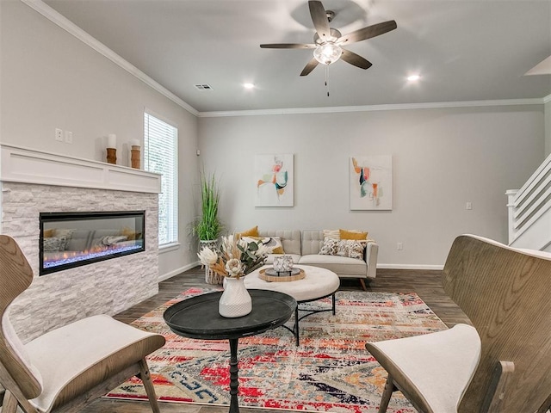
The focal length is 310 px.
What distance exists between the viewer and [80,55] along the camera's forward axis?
3.11 metres

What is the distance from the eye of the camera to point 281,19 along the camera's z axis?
9.45ft

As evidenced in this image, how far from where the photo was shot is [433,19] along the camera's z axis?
2.88 meters

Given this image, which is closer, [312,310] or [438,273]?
[312,310]

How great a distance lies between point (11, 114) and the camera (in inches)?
96.1

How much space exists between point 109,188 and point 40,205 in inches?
30.3

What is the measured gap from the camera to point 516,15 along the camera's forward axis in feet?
9.33

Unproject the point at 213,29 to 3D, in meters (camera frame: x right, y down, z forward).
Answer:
(-0.61, -1.73, 3.04)

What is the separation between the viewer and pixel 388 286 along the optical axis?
4.27 m

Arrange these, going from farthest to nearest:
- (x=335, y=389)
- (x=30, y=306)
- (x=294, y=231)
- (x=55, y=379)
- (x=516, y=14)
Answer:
1. (x=294, y=231)
2. (x=516, y=14)
3. (x=30, y=306)
4. (x=335, y=389)
5. (x=55, y=379)

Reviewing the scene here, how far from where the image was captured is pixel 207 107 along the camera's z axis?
5527 mm

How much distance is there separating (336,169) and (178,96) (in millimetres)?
2936

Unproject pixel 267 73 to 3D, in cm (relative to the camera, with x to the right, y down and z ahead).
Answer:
(-11, -175, 407)

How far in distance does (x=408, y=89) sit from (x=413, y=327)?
3.49m

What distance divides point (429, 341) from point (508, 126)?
534 cm

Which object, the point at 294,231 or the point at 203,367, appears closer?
the point at 203,367

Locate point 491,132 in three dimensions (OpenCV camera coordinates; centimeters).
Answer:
(364, -124, 524)

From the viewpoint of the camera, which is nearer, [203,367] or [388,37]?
[203,367]

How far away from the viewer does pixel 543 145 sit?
16.9 ft

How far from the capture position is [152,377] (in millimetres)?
2061

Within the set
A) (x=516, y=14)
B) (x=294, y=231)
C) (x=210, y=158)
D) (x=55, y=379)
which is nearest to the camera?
(x=55, y=379)

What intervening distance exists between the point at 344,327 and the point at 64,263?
2552 millimetres

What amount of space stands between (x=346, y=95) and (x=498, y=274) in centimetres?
463
